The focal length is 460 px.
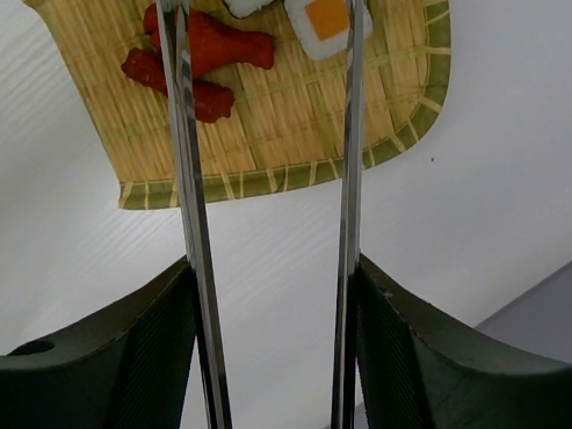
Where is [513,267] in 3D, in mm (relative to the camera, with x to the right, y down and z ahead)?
(181, 42, 362)

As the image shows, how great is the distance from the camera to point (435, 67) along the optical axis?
25.8cm

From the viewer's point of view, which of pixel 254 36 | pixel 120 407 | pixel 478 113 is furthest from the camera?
pixel 478 113

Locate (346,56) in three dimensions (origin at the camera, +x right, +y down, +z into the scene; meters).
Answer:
(0.036, -0.094, 0.268)

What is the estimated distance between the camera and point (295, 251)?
330mm

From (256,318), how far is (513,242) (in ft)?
0.678

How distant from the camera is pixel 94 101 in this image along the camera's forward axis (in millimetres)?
248

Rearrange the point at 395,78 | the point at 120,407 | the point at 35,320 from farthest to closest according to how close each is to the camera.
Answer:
the point at 35,320
the point at 395,78
the point at 120,407

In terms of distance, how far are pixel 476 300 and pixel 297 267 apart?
0.504 ft

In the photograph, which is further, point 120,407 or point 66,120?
point 66,120

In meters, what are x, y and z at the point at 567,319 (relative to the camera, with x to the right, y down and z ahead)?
(0.234, 0.087, 0.377)

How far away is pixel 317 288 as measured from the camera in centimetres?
34.5

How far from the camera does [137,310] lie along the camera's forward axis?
0.312 ft

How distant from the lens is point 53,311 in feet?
1.067

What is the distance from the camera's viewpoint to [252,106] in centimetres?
27.4

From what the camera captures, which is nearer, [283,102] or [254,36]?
[254,36]

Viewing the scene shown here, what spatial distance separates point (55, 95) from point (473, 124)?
0.270 m

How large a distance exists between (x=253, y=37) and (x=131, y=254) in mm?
168

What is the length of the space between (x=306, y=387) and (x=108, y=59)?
0.961 feet

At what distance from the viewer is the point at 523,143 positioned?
0.319 m

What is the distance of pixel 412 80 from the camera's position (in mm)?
267

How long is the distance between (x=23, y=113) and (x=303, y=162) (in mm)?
171

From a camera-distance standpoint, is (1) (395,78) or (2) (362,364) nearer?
(2) (362,364)
